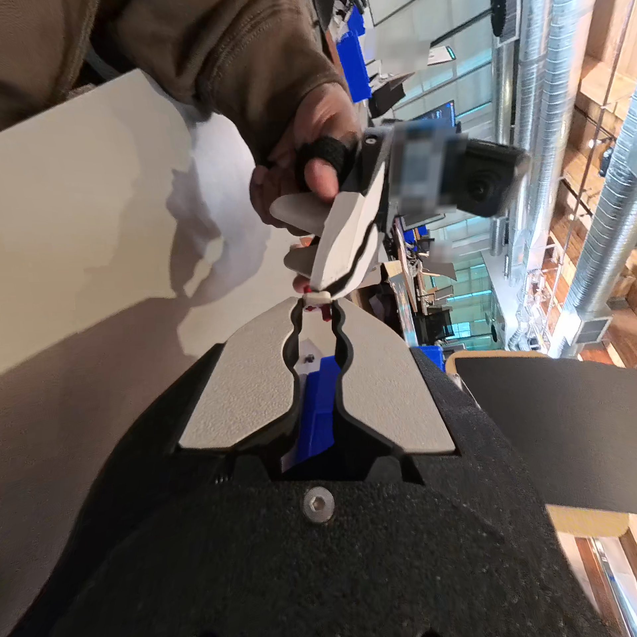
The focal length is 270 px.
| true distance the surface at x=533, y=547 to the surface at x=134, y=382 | 17.6 centimetres |
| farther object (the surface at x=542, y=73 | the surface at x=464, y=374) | the surface at x=542, y=73 |
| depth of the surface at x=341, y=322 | 11.0 centimetres |
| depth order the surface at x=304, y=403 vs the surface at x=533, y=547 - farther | the surface at x=304, y=403 |
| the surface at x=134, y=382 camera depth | 15.1 centimetres |
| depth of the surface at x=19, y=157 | 12.5 centimetres |
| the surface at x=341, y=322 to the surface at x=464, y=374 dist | 61.8 centimetres |
